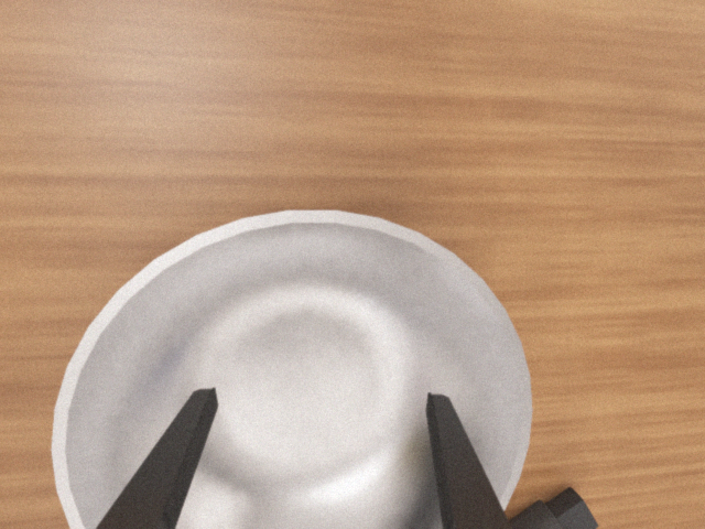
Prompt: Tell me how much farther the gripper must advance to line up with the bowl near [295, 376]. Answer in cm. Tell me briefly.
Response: Approx. 1.9 centimetres.

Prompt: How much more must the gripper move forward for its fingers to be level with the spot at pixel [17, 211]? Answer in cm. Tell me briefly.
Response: Estimated 2.4 centimetres.

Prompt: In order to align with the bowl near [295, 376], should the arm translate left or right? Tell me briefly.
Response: Left, judging by the image.

